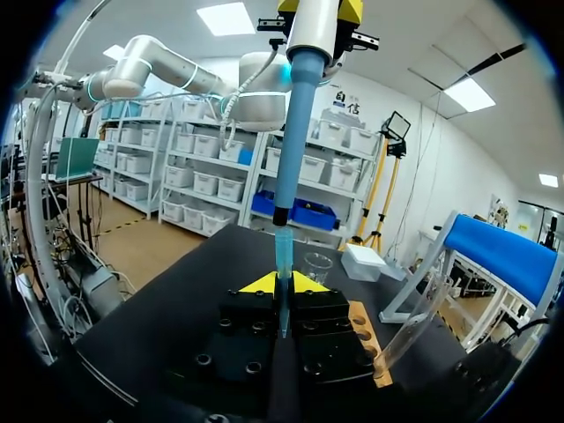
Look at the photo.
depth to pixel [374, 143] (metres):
1.66
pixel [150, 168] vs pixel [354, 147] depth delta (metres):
0.64
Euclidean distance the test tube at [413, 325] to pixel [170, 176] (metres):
2.40
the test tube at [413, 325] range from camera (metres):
0.10
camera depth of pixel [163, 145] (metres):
2.11
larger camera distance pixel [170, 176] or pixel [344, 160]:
pixel [170, 176]
